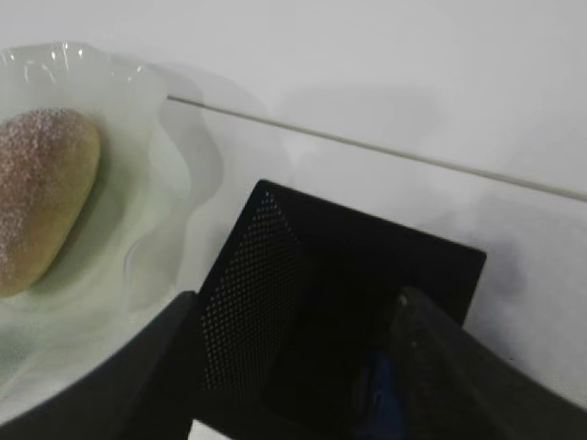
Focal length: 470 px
[INFO] the spot at pixel (289, 126) range from camera: 11.4in
[INFO] nearer of the spot at pixel (26, 267) and the spot at pixel (60, 93): the spot at pixel (26, 267)
[INFO] the spot at pixel (525, 105) camera range: 10.1in
[INFO] distance from camera to the spot at pixel (338, 201): 10.2in
